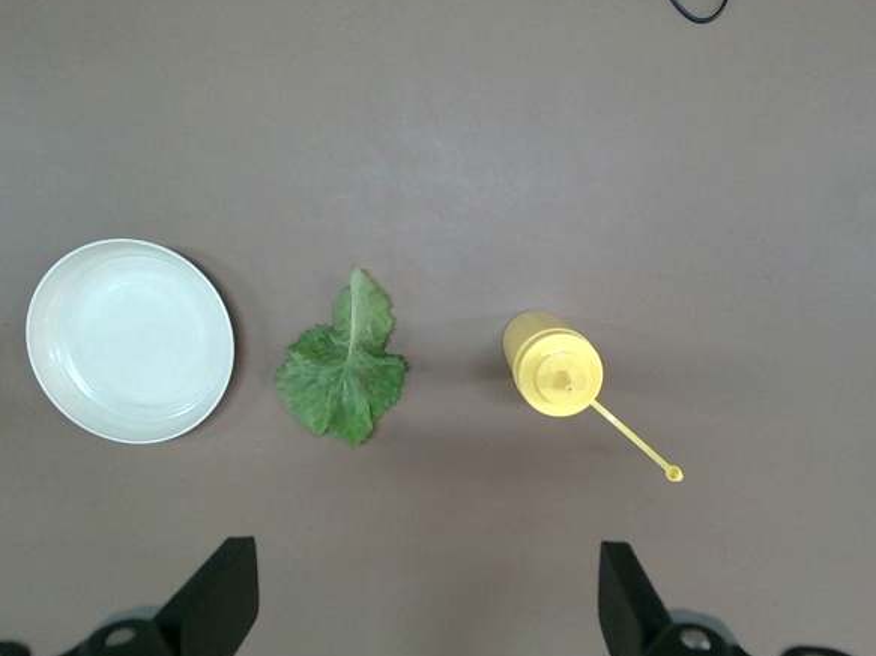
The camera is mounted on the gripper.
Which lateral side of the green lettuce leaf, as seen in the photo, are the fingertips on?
Right.
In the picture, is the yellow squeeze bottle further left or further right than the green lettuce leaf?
Right.
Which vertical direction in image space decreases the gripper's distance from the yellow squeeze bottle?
Up.
